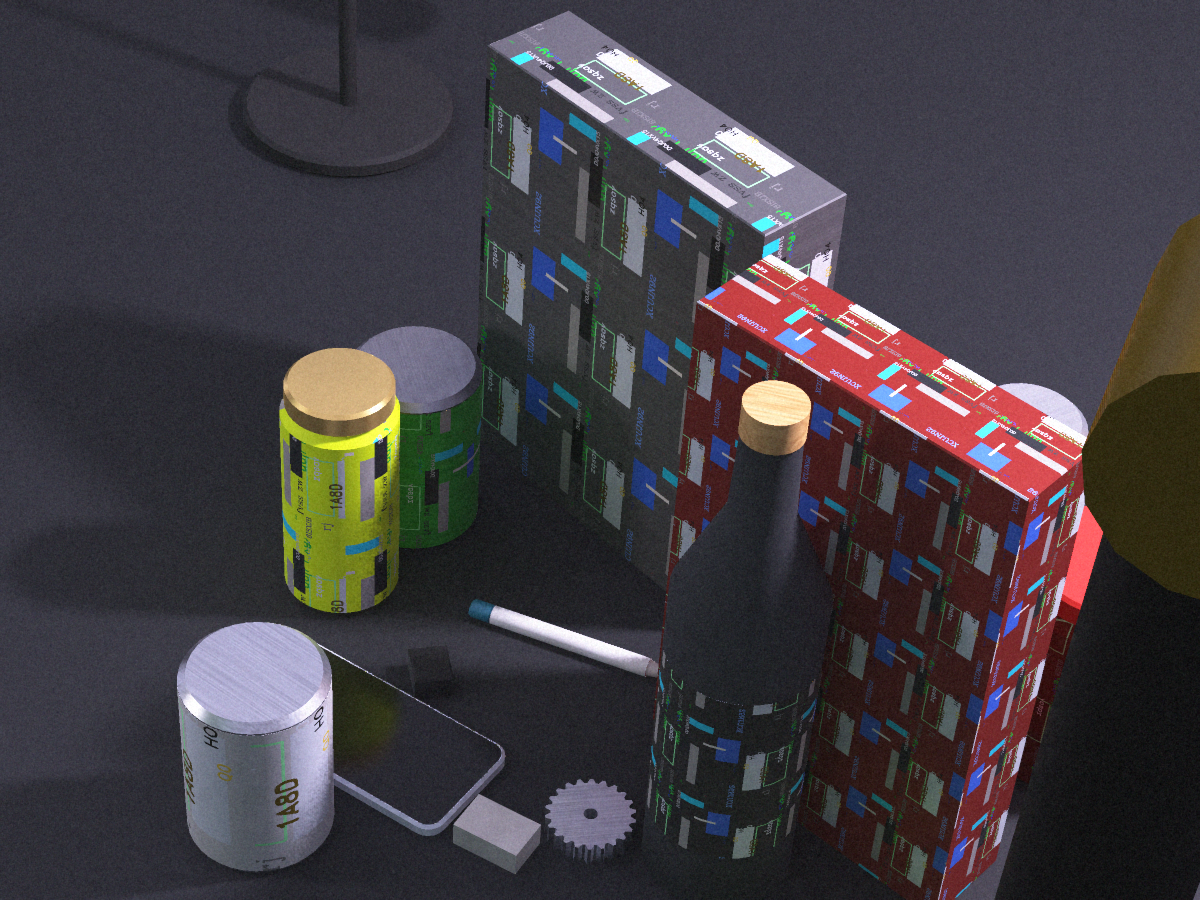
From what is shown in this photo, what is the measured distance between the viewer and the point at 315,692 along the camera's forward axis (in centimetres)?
122.9

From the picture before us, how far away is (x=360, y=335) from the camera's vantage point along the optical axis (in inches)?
63.15

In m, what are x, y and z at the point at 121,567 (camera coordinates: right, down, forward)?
(-0.268, 0.066, 1.440)

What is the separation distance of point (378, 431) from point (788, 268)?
0.838 feet

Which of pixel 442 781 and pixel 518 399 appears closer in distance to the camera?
pixel 442 781

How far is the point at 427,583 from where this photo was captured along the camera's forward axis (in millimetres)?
1444

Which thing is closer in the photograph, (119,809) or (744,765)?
(744,765)

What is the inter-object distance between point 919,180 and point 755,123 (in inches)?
4.92

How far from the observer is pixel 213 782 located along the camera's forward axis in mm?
1242

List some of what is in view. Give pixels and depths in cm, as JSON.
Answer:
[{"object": "block", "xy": [496, 833], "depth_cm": 129.4}, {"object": "can", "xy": [434, 431], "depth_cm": 140.2}]

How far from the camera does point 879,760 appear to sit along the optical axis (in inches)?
49.43

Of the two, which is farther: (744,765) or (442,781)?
(442,781)

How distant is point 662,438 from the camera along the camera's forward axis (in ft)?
4.551

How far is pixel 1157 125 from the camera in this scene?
183.0 centimetres

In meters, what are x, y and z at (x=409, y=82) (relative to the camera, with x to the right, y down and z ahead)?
(-0.133, -0.256, 1.792)

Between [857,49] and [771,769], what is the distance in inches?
31.69

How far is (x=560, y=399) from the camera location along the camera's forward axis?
144.9cm

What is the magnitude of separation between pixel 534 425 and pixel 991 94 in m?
0.542
